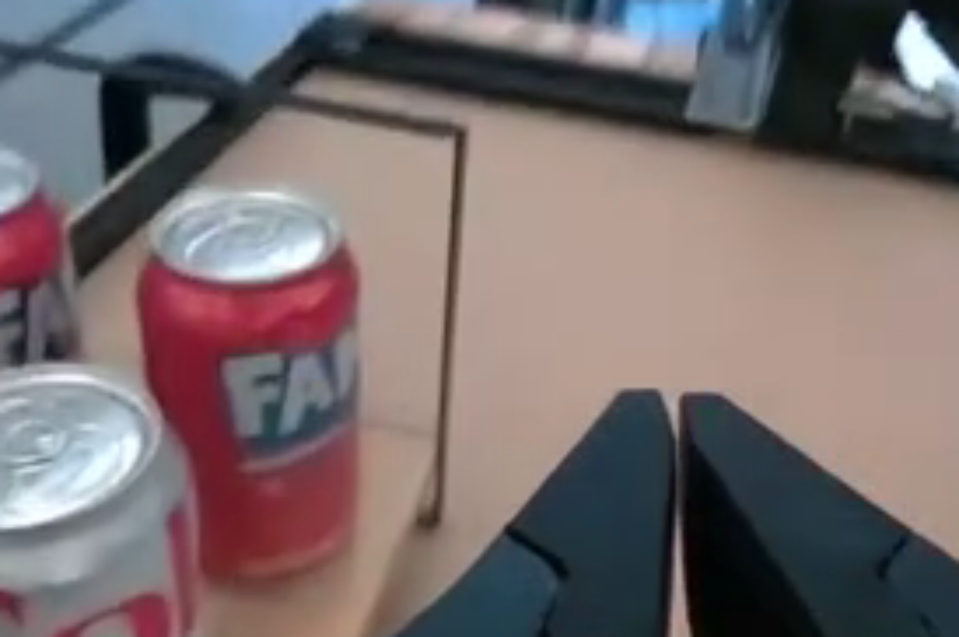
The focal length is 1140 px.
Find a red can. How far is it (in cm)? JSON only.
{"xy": [250, 288], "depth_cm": 32.0}
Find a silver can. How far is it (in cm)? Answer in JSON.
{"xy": [40, 533], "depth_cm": 23.4}
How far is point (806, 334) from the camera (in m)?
0.638
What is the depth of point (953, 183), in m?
0.815
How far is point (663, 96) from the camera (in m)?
0.860
